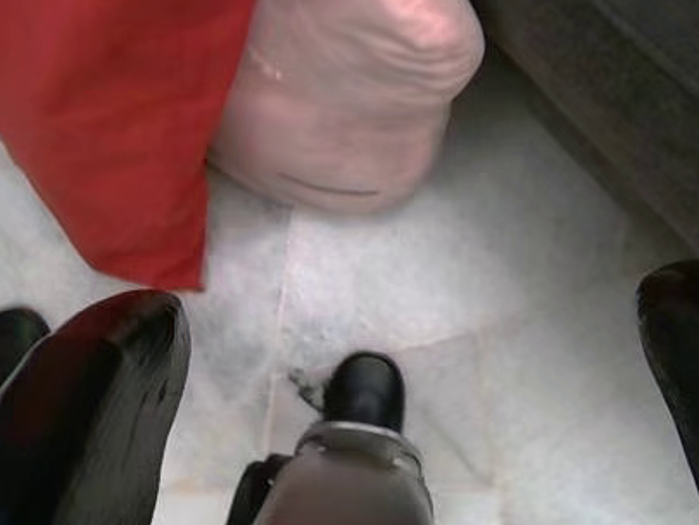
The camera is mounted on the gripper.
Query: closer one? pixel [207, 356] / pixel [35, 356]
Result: pixel [35, 356]
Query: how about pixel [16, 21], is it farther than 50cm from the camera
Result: no
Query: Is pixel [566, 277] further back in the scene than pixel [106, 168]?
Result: yes
